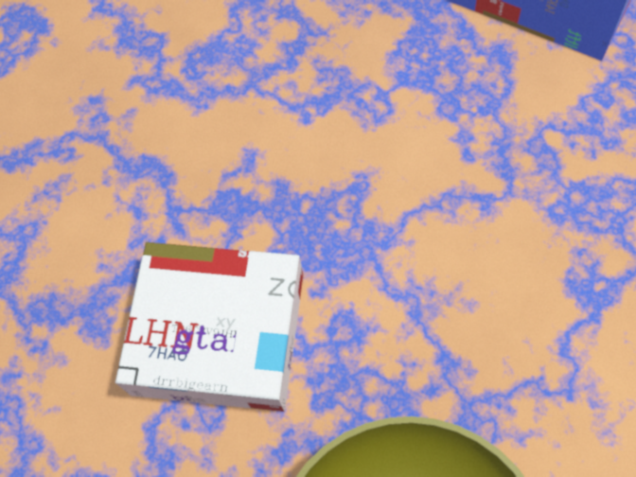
- How far is pixel <245, 342> located from pixel <227, 325> in m?
- 0.013 m.
- In this photo, does pixel <343, 473> lie less than 0.91 m from the point the shot was taken from? True or false?
- True.
- What's the distance to the box seen at <212, 326> from the camera position in m?
- 0.434 m.
- So how far away from us is pixel <273, 289> in this picture in m?
- 0.440 m.
- Can you estimate how far the box seen at <212, 326> is from pixel <148, 386> in m?
- 0.042 m.
- Find the distance between pixel <245, 342> and the camera. Answer in m.
- 0.430 m.
- Using depth, how far is pixel <213, 374> from pixel <273, 289> in m?
- 0.052 m.
